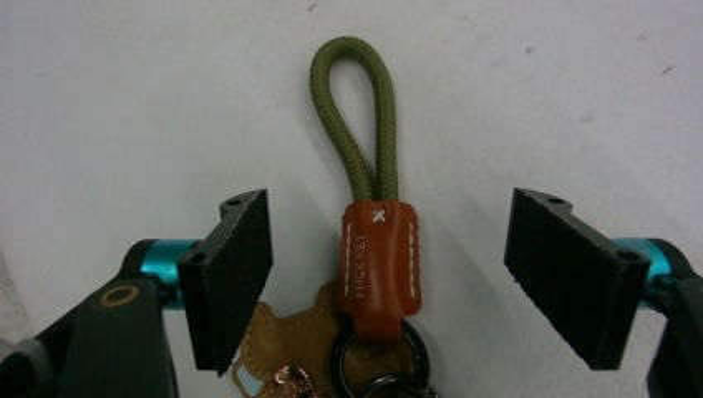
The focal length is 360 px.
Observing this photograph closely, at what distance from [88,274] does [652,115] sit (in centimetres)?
20.2

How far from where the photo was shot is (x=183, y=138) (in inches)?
5.47

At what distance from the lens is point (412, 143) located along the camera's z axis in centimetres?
12.6

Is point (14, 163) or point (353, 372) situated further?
point (14, 163)

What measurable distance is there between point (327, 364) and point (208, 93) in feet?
0.36

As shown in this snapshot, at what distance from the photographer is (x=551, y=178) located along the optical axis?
116 millimetres

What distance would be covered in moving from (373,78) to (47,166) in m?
0.14

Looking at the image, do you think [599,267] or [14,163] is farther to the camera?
[14,163]

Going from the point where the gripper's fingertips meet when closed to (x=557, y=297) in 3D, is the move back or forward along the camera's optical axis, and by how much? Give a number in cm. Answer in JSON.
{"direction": "back", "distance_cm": 3.8}

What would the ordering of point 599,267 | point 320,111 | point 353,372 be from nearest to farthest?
point 599,267 < point 353,372 < point 320,111

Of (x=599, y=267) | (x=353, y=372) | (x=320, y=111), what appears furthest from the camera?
(x=320, y=111)

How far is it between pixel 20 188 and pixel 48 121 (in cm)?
2.9

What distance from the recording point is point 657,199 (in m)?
0.11

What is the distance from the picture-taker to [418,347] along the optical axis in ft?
0.35

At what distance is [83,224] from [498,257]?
14.8 centimetres

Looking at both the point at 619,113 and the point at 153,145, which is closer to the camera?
the point at 619,113

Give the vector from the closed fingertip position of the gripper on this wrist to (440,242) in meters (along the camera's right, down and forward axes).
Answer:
(0.020, 0.008, 0.003)

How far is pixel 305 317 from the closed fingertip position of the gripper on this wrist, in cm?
3.9

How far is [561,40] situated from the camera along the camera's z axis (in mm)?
130

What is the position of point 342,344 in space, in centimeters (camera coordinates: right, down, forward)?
(-0.3, 4.4, 10.7)

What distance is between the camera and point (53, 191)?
140 millimetres

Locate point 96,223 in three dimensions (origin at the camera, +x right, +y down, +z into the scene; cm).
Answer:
(-9.5, 0.9, 13.4)

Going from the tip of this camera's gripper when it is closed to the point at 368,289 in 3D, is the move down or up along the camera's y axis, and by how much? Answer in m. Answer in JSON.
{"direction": "down", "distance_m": 0.020}

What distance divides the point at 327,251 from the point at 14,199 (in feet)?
0.42

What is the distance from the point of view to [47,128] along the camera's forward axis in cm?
14.9

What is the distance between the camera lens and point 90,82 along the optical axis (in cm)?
15.3

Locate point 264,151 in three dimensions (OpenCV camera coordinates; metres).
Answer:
(-0.032, -0.017, 0.133)
